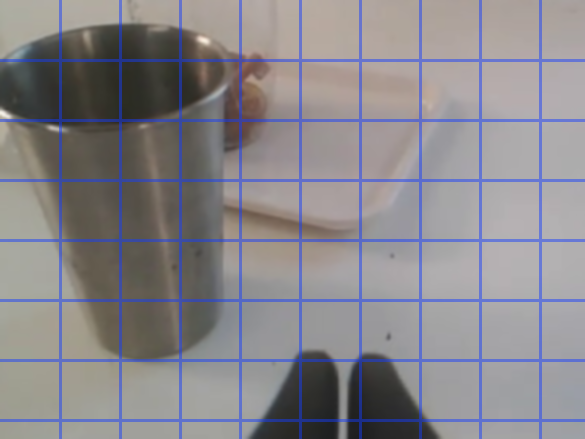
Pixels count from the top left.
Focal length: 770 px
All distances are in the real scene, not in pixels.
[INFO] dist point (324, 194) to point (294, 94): 5 in.
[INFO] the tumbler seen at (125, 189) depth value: 11 in.
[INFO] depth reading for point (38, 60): 12 in.
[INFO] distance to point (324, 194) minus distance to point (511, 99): -3 in.
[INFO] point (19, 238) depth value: 16 in.
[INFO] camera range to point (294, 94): 21 in.
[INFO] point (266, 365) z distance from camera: 13 in.
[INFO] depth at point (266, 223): 16 in.
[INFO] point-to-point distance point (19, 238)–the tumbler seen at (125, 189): 7 in.
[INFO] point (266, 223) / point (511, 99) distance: 8 in.
